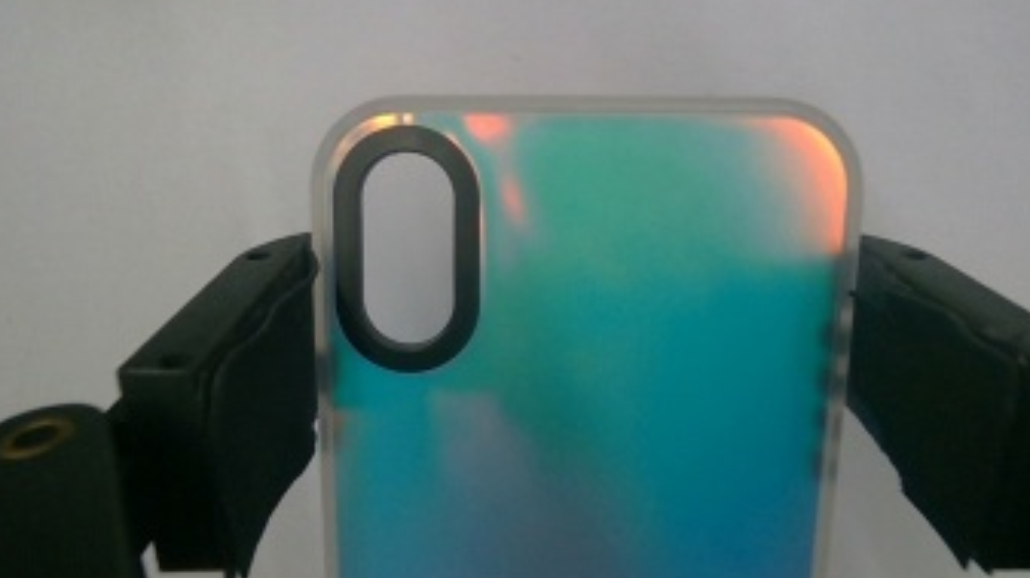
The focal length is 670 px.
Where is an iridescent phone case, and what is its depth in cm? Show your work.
Pixel: (576, 451)
Edges: (319, 347), (842, 347)
Apparent size = 842 - 319 = 523 px
Actual size ≈ 6.7 cm
Depth = focal length * actual size / apparent size = 670 * 6.7 / 523 = 8.6 cm
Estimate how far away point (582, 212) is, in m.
0.082
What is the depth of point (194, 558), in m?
0.063
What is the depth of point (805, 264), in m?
0.083
